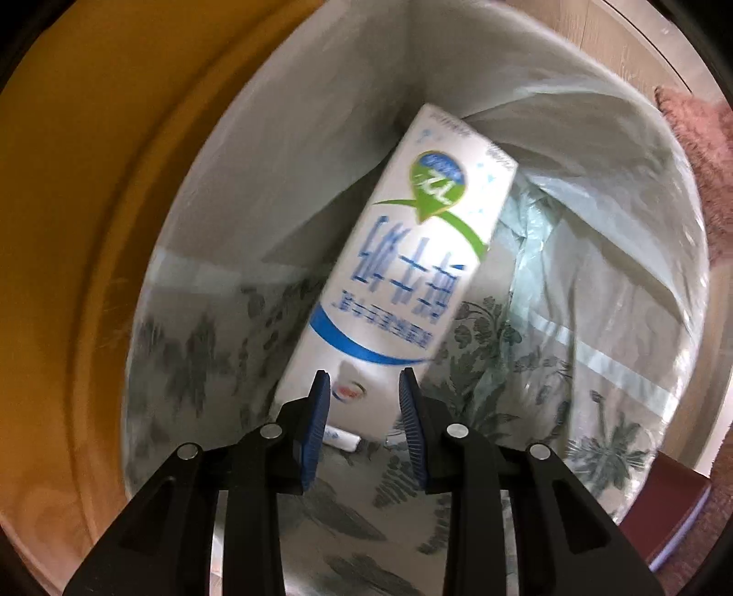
| the white milk carton est. width (millimetres) | 55 |
| the white milk carton depth from viewpoint (millimetres) | 113 |
